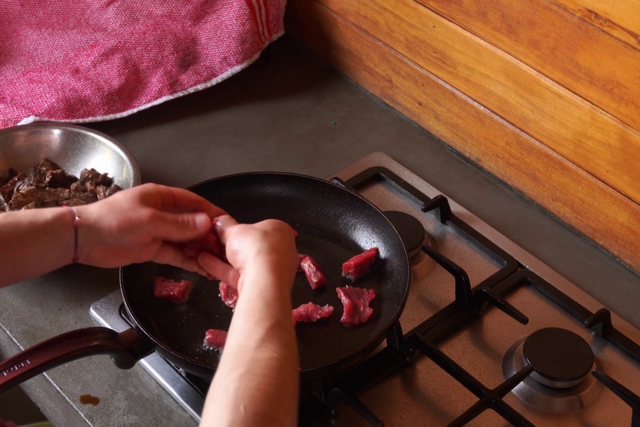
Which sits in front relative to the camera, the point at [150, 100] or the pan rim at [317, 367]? The pan rim at [317, 367].
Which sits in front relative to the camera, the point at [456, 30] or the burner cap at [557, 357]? The burner cap at [557, 357].
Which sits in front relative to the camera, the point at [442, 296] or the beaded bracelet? The beaded bracelet.
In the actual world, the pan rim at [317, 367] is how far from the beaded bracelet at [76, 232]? ~25.5 cm.
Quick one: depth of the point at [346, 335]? ~113.6 cm.
